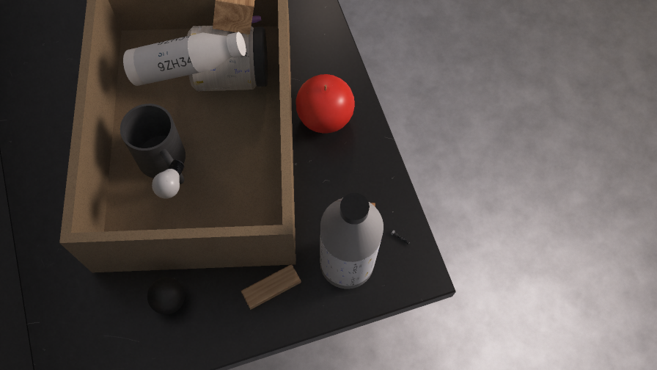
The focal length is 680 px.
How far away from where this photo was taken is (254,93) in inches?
38.41

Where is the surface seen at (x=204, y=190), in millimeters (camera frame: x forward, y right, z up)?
(916, -165, -7)

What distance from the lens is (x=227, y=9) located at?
0.88 meters

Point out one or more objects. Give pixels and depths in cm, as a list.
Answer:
- bottle (350, 241): 72.8 cm
- bulb (168, 180): 80.7 cm
- mug (149, 133): 92.9 cm
- block (270, 286): 85.6 cm

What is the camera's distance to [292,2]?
1043 millimetres

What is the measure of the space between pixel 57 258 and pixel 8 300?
44.9 centimetres

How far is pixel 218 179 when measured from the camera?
3.027ft

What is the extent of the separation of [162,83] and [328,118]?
0.844ft

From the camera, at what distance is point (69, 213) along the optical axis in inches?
30.54

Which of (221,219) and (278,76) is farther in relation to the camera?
(278,76)

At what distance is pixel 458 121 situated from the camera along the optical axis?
169.5 centimetres

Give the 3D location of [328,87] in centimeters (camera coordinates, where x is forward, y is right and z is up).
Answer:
(89.9, 0.0, 12.8)

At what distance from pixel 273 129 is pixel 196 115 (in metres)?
0.11

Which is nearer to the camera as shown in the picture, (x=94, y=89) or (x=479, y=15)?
(x=94, y=89)

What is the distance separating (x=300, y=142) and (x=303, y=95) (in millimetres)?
75

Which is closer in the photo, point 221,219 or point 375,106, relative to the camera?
point 221,219

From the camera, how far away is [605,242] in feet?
5.17

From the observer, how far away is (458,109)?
1708 mm
